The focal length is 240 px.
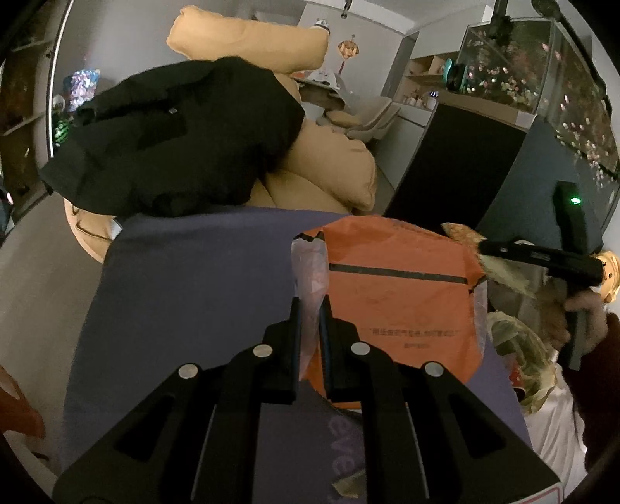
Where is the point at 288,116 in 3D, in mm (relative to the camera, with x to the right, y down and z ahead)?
(-47, -339, 547)

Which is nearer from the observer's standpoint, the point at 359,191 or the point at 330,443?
the point at 330,443

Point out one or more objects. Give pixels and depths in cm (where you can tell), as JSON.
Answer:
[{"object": "yellowish lined trash bag", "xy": [521, 361]}, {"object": "thin clear crinkled plastic wrapper", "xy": [310, 271]}, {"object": "whole counter", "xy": [193, 279], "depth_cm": 25.0}]

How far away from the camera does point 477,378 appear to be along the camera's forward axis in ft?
0.713

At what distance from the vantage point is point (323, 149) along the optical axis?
0.541 metres

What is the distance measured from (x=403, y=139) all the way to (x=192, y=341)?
9.151 ft

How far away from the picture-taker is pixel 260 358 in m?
0.075

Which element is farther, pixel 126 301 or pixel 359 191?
pixel 359 191

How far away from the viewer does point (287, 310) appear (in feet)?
0.833

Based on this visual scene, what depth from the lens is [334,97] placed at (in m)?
2.154

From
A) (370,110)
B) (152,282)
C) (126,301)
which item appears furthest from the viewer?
(370,110)

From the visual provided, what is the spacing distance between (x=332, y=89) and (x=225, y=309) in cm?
245.3

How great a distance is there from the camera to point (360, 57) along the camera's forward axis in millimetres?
3036

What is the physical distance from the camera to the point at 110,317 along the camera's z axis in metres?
0.177

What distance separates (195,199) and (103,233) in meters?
0.196

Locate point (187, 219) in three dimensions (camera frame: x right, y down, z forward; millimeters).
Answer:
(-175, -42, 316)

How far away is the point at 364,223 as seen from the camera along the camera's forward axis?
138mm

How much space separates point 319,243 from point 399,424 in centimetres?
9.6
